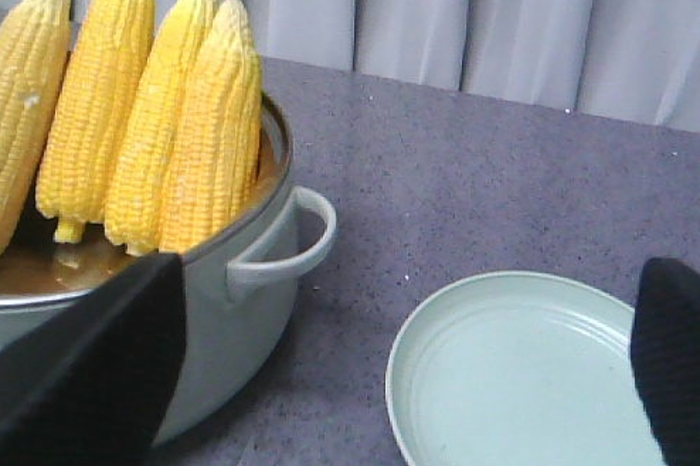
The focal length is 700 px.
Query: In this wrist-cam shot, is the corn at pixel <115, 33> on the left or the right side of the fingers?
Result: Left.
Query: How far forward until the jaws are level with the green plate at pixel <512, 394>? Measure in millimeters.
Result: Roughly 246 mm.
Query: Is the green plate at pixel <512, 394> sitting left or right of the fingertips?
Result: Right.
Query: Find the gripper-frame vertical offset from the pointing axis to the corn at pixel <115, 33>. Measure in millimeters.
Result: 31 mm down.
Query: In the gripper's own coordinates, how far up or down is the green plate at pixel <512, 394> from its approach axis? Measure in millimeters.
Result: 238 mm down.
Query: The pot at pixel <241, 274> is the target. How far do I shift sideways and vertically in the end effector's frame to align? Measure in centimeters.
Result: 8.3 cm left / 11.8 cm down.
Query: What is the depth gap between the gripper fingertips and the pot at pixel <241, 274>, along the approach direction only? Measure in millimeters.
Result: Roughly 196 mm.
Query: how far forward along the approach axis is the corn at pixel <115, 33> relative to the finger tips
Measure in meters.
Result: Roughly 0.337 m.
